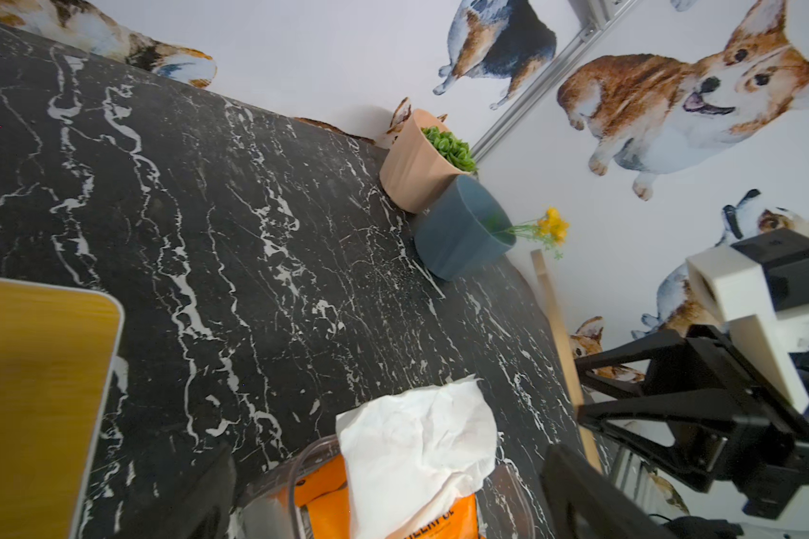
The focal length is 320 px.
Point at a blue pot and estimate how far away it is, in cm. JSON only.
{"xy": [459, 237], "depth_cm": 47.4}
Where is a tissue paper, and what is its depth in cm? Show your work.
Location: (418, 439)
Edge pixels: (379, 397), (433, 519)
Size in pixels = sqrt((433 - 379)^2 + (519 - 397)^2) = 133 px
Physical size ≈ 8.1 cm
Distance = focal length * physical size / size in pixels = 320 * 8.1 / 133 = 19.5 cm
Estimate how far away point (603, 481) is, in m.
0.080
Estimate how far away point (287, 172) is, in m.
0.444
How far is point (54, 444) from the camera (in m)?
0.124
